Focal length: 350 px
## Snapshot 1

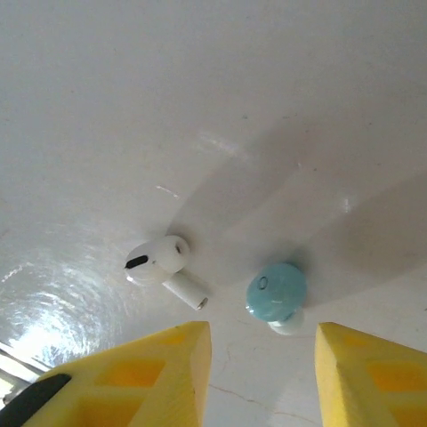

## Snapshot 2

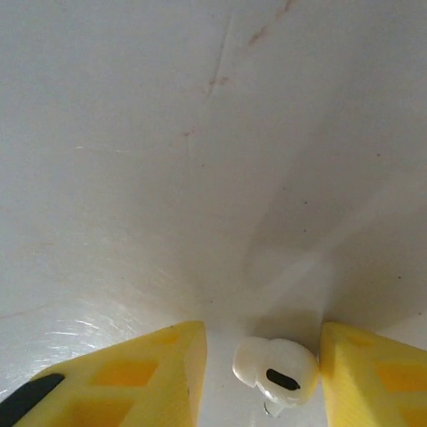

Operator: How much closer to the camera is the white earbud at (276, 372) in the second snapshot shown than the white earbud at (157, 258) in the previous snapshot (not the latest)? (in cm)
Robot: 3.3 centimeters
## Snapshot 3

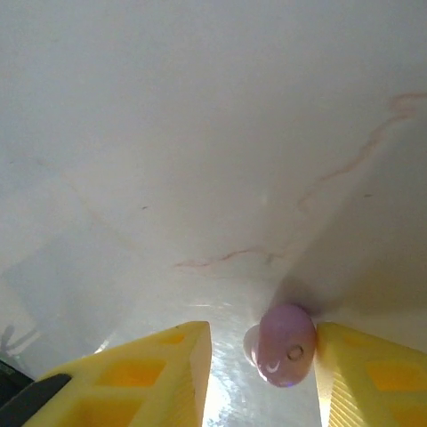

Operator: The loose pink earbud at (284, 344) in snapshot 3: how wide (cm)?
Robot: ~1.7 centimeters
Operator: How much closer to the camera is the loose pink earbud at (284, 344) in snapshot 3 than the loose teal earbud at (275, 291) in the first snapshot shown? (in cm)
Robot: 2.0 centimeters
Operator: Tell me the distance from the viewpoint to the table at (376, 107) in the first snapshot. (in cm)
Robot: ~8.0 centimeters
